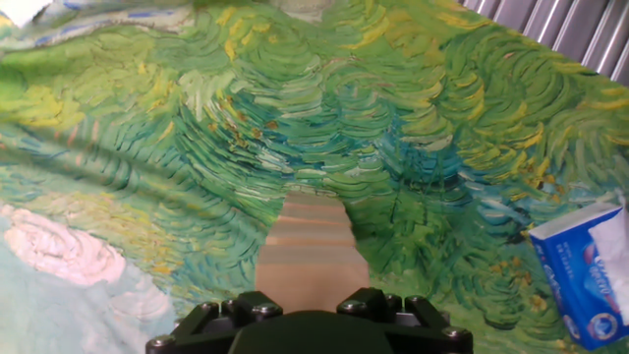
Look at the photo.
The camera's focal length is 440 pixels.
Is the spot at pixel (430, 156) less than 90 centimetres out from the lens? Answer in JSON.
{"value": true}
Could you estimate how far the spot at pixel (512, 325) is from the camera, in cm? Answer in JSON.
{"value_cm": 54.0}
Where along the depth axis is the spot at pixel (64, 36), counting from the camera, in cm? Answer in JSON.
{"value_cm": 51.5}
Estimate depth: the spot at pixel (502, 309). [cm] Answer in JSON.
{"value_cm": 53.8}
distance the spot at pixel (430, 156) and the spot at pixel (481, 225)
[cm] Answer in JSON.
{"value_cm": 10.2}
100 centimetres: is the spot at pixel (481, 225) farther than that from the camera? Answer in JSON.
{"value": false}
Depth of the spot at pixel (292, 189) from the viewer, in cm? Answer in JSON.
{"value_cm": 53.0}
